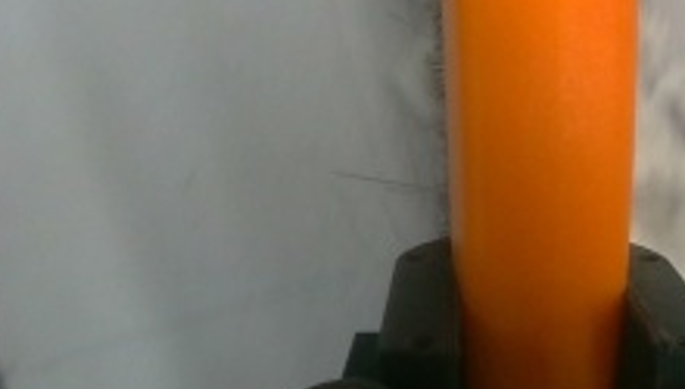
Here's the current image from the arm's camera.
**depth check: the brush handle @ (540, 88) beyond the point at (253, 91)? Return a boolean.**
False

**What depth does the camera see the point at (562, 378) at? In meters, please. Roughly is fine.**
It's about 0.08 m away.

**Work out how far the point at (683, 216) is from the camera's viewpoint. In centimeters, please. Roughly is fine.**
Approximately 14 cm.

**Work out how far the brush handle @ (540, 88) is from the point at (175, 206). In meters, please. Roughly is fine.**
Roughly 0.11 m in a straight line.

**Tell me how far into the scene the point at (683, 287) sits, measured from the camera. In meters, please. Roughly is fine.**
It's roughly 0.08 m from the lens.

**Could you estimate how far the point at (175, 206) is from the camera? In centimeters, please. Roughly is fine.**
That's 17 cm.

